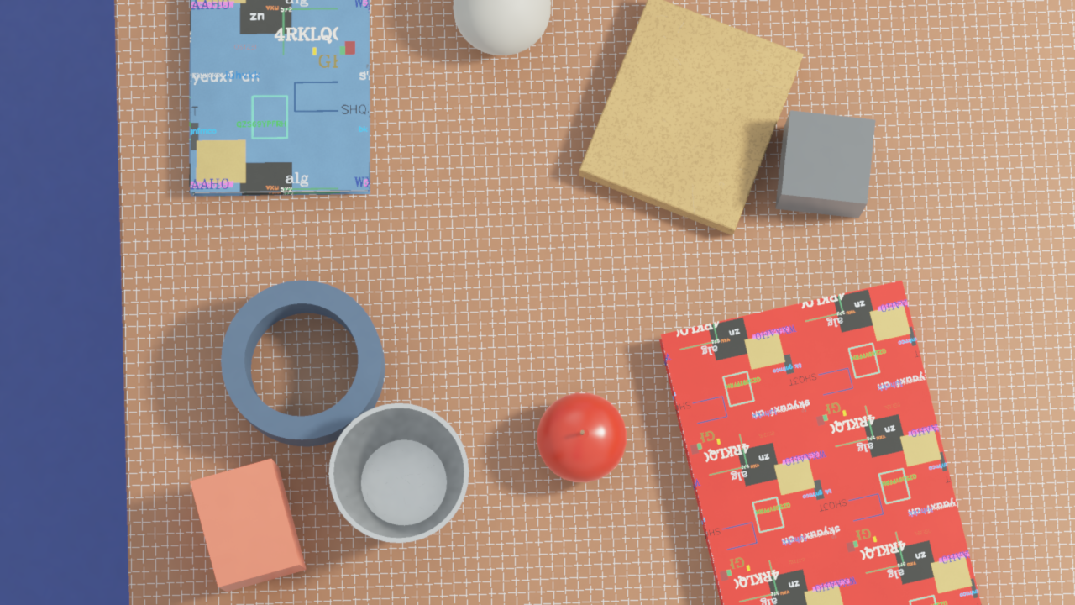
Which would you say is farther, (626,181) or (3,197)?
(3,197)

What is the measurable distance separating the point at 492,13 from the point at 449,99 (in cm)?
8.4

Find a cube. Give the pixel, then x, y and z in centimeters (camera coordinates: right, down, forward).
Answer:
(825,164), at (19.2, -9.2, 213.2)

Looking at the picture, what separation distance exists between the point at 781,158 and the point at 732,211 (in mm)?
54

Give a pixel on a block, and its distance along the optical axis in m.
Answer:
[248,525], 2.097 m

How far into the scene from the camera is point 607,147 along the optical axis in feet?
7.114

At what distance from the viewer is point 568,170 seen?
2190 mm

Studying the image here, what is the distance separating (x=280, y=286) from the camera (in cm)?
213.1

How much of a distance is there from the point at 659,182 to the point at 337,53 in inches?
9.40

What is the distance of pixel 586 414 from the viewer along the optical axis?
83.17 inches

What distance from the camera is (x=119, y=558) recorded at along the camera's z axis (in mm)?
2904

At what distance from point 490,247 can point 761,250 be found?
0.185 meters

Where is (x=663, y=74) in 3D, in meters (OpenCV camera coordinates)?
(0.086, -0.156, 2.176)

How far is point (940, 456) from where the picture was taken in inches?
84.01

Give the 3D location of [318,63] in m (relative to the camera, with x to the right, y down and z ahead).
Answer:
(-0.150, -0.164, 2.185)

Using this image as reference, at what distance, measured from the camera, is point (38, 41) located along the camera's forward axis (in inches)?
116.98

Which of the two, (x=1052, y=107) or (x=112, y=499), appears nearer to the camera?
(x=1052, y=107)

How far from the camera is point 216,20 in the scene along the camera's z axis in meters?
2.189
